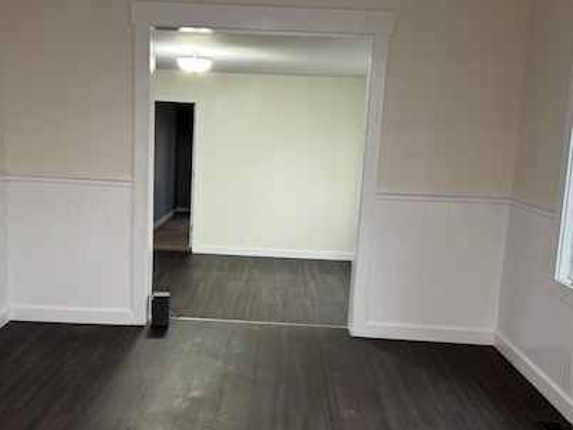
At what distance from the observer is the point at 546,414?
3497mm

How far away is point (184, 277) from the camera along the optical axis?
6.73 metres

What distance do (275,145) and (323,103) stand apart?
793mm

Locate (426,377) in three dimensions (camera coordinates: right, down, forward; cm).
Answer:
(87, 102, 398)

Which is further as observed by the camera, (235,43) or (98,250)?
(235,43)

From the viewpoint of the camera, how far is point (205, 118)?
8213 millimetres

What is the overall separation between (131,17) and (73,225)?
1.53 m

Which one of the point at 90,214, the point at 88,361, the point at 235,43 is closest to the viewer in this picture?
the point at 88,361

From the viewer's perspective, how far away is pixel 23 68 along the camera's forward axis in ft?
14.6

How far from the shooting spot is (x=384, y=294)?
471 cm

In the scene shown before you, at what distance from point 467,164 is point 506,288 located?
3.02 feet

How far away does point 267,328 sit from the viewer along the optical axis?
4849 mm

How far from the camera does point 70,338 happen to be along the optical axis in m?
4.30

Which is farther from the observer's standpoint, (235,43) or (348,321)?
(235,43)

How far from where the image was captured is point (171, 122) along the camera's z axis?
40.2 ft

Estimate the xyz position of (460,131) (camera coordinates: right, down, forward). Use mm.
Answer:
(1219, -584, 4592)

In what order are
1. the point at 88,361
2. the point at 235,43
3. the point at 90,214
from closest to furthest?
the point at 88,361 < the point at 90,214 < the point at 235,43

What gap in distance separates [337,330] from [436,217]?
1134mm

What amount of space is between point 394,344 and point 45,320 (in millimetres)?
2593

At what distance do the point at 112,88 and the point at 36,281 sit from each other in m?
1.53

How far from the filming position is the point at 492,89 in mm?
4556

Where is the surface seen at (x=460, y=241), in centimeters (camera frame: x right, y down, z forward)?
(125, 20, 467)
